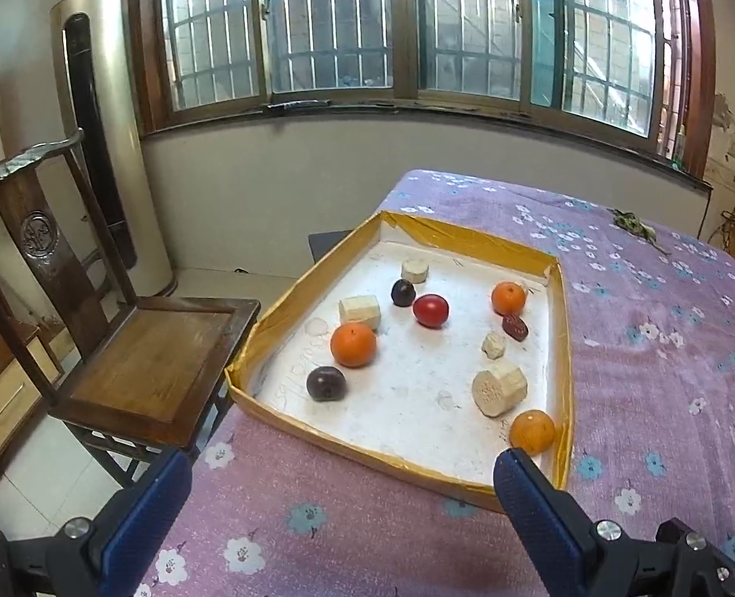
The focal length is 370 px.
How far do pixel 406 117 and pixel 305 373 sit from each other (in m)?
1.298

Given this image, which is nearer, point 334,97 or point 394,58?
point 394,58

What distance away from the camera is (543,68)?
1148mm

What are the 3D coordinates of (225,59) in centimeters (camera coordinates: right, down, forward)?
(-69.4, -126.7, 150.2)

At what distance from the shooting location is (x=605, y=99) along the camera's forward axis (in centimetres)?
116.9

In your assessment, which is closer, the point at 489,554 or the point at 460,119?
the point at 489,554

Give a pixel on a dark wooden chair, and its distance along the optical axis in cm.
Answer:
(151, 369), 66.6 cm

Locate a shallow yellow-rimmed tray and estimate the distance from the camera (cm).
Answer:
(563, 351), 26.9 cm

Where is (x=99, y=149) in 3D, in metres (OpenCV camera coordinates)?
(-1.155, -0.714, 1.211)

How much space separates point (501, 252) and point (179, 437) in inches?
22.41

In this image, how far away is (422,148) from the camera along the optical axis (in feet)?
4.429

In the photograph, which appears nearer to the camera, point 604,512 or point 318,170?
point 604,512

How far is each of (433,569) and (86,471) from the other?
1.281m

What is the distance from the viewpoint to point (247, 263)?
6.164ft

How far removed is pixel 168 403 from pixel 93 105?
1437mm

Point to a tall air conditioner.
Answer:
(109, 130)

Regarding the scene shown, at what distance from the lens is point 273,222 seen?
169.4 centimetres

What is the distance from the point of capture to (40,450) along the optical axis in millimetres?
886

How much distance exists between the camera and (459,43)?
1241 millimetres

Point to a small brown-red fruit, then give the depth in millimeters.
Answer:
[515, 327], 322 millimeters

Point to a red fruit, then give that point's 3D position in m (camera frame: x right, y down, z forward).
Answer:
(431, 309), at (0.057, 0.009, 0.322)

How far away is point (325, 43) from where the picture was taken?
138.9 cm
